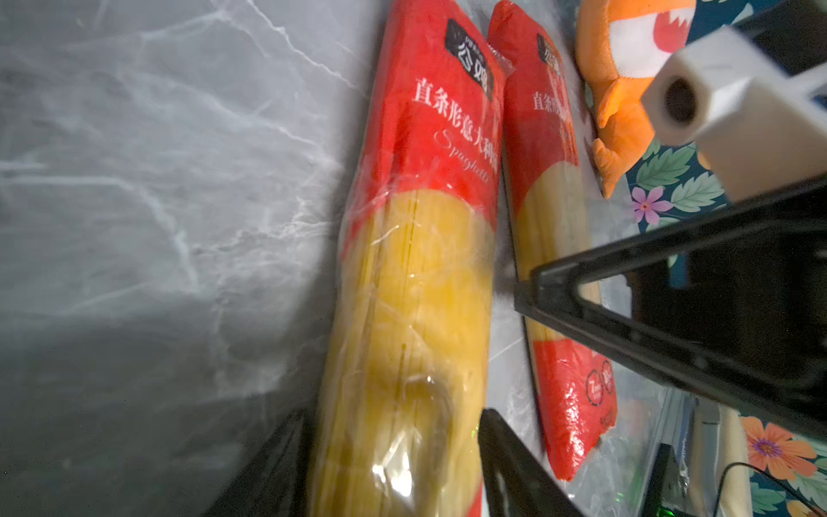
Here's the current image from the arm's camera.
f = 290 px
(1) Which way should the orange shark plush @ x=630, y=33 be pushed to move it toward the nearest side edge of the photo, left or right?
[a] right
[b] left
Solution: [a]
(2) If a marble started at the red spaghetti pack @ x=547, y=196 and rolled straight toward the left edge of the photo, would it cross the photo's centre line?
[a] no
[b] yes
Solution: [b]
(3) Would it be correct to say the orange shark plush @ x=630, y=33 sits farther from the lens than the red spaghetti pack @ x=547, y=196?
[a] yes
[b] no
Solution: [a]
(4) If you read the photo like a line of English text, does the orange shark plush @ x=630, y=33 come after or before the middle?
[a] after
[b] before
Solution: [a]
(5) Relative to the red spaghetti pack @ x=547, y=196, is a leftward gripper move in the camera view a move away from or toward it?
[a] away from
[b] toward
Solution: [a]
